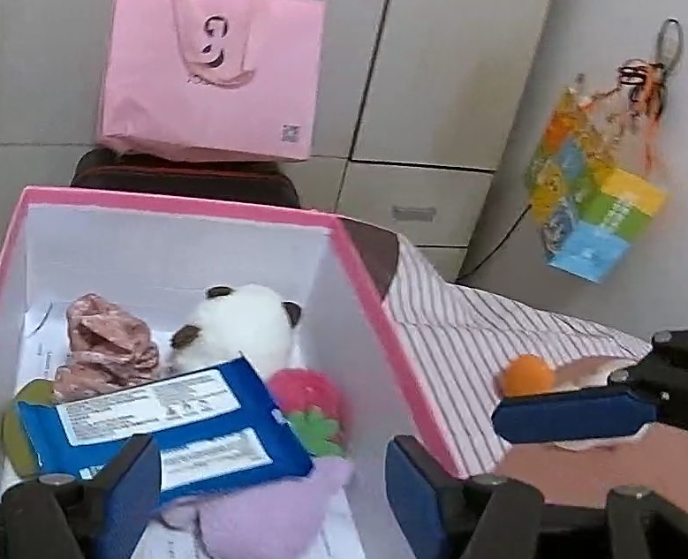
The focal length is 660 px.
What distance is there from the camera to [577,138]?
0.940 metres

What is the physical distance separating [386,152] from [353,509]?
90.2 cm

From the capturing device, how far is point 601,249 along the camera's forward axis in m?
0.909

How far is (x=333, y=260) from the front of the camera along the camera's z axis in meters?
0.404

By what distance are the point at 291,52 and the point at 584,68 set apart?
51.2 centimetres

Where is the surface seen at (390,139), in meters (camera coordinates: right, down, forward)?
(0.085, -0.249, 1.154)

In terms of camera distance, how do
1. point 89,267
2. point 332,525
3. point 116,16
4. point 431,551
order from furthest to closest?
point 116,16, point 89,267, point 332,525, point 431,551

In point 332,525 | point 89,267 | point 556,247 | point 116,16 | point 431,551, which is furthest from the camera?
point 556,247

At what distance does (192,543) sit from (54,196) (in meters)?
0.216

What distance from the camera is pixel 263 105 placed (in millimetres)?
902

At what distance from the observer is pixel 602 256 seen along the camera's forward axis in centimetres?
91.8

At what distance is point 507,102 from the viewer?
3.895 ft

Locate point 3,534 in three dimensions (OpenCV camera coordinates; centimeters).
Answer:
(-4.9, 3.7, 8.2)

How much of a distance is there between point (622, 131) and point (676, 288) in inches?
9.29

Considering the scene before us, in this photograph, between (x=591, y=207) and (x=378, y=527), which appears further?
(x=591, y=207)

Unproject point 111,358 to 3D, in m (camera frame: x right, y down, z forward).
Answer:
(-0.117, 0.040, 0.319)

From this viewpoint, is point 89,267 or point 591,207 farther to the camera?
point 591,207

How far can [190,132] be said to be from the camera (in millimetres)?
884

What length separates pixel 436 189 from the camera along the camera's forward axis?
4.125ft

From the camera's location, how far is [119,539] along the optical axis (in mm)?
100

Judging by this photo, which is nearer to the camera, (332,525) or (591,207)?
(332,525)

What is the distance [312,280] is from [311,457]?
14.7 centimetres

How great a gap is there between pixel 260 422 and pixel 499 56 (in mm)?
990
